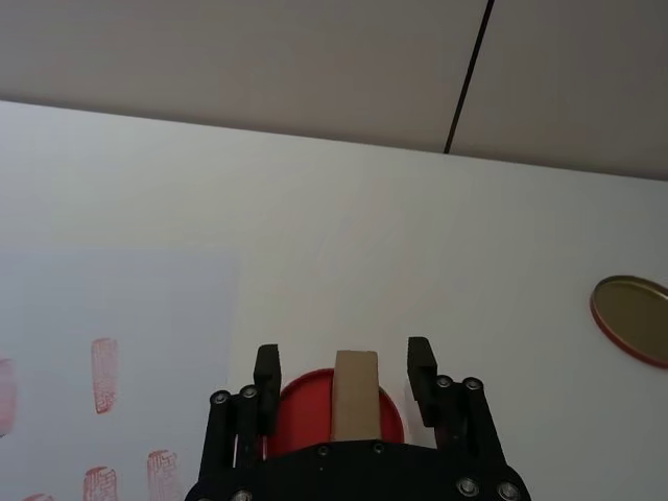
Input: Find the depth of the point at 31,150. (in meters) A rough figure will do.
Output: 0.35
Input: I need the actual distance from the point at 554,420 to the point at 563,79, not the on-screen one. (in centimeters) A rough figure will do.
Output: 28
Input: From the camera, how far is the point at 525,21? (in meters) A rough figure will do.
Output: 0.33
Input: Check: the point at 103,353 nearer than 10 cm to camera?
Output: nope
